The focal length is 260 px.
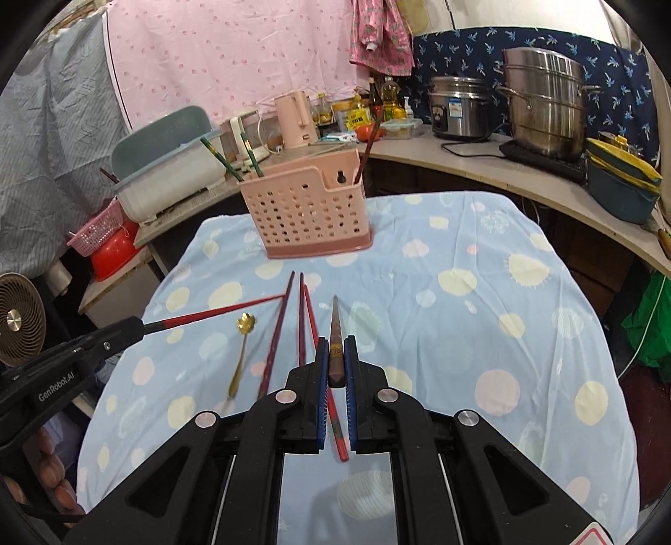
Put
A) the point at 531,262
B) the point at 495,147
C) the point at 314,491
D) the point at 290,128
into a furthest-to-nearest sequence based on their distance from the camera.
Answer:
1. the point at 290,128
2. the point at 495,147
3. the point at 531,262
4. the point at 314,491

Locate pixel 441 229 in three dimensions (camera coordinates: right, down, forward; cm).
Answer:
(16.9, -8.4, 39.2)

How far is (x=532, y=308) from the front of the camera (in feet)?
0.783

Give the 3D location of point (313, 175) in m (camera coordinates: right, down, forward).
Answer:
(-0.032, -0.145, 0.331)

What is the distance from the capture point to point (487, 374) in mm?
207

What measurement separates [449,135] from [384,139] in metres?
0.267

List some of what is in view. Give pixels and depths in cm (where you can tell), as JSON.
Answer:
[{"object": "blue spotted tablecloth", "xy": [482, 301], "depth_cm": 26.8}, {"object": "dark brown chopstick", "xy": [334, 334]}, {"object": "pink utensil basket", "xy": [308, 210], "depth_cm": 37.0}]

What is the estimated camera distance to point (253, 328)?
32.3 centimetres

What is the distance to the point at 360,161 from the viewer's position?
35.4cm

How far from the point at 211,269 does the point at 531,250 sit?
1.780ft

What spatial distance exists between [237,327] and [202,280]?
0.529 ft

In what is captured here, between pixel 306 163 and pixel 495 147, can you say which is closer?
pixel 306 163

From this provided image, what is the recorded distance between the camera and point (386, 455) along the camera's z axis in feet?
0.587

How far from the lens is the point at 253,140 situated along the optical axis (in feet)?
2.827

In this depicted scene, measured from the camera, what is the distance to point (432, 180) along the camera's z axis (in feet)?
2.511

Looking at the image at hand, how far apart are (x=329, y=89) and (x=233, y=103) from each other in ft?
1.647

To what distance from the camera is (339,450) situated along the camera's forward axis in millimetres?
188

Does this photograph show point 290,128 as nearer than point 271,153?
Yes
